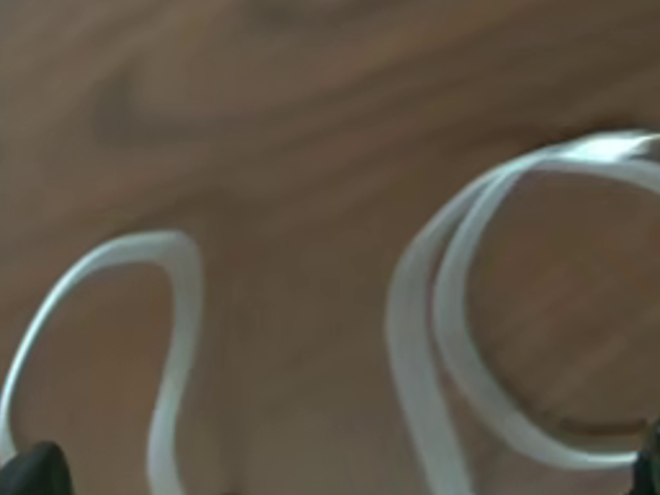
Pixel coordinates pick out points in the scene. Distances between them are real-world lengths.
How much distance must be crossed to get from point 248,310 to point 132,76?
10.5 centimetres

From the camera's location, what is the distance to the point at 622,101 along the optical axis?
0.272 meters

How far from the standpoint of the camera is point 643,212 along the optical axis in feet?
0.883

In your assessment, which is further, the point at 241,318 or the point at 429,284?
the point at 241,318

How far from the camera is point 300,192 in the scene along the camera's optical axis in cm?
30.6

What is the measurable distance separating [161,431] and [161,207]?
0.085m

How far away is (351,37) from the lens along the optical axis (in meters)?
0.302

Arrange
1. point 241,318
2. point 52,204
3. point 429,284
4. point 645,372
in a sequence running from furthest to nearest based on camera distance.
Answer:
point 52,204 > point 241,318 > point 429,284 > point 645,372

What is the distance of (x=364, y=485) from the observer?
295 millimetres

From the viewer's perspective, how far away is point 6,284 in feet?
1.133

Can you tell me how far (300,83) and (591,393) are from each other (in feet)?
0.486

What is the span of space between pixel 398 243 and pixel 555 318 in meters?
0.059

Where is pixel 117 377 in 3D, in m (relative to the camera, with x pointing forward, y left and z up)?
(0.327, 0.082, -0.050)

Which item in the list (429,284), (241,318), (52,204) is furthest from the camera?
(52,204)

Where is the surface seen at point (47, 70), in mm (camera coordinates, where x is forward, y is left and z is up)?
(343, 117, 73)

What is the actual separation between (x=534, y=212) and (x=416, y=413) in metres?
0.079

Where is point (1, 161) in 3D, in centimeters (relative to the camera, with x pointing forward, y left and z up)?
(34.8, 13.7, 3.6)

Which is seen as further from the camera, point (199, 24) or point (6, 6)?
point (6, 6)

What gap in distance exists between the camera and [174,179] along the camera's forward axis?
0.323 metres

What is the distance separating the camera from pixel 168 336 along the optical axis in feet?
1.052

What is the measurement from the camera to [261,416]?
0.308 metres

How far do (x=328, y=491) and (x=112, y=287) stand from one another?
114 millimetres

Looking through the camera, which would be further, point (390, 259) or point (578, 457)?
point (390, 259)
